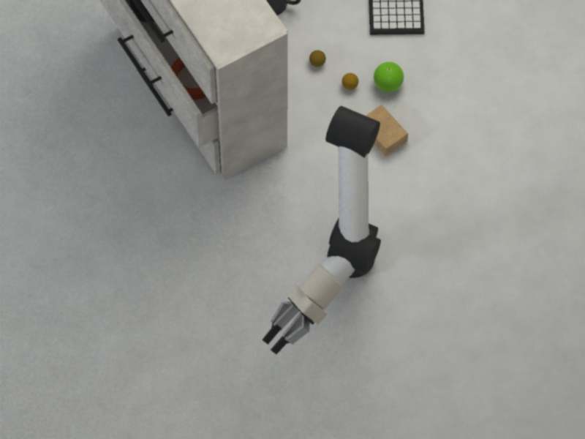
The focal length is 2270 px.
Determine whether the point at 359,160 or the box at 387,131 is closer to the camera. the point at 359,160
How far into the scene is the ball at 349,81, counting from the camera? about 531 cm
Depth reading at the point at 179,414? about 498 cm
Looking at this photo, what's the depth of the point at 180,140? about 529 cm
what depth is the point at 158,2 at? about 492 cm
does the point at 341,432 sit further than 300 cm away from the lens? yes
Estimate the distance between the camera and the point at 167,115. about 521 cm
